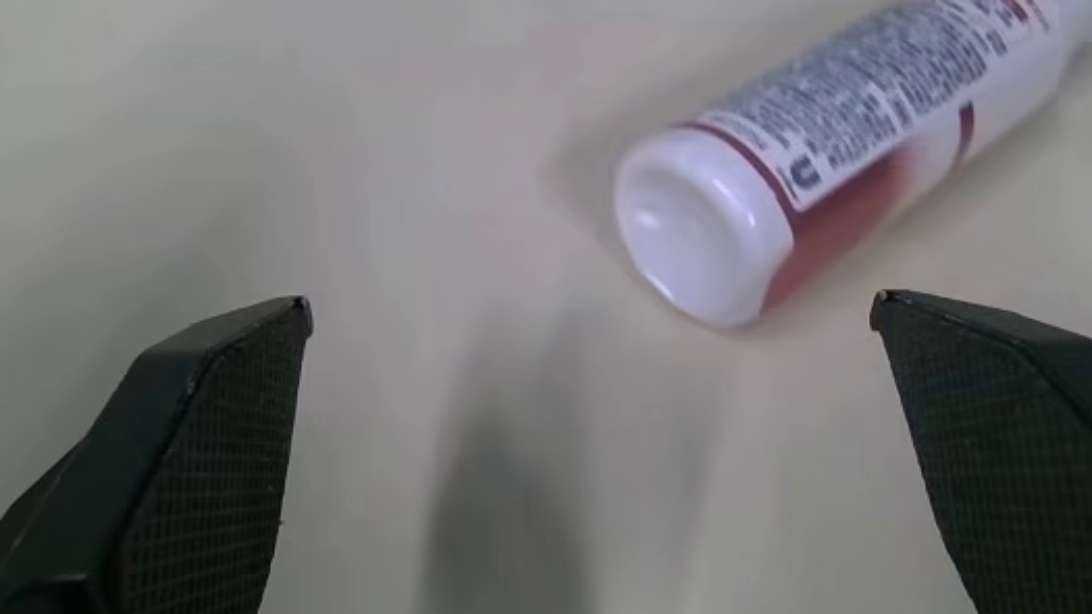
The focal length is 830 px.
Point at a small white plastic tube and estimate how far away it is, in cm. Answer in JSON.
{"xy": [741, 200], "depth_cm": 14.3}
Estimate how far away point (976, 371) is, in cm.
8.1
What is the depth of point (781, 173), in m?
0.14
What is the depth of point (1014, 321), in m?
0.08
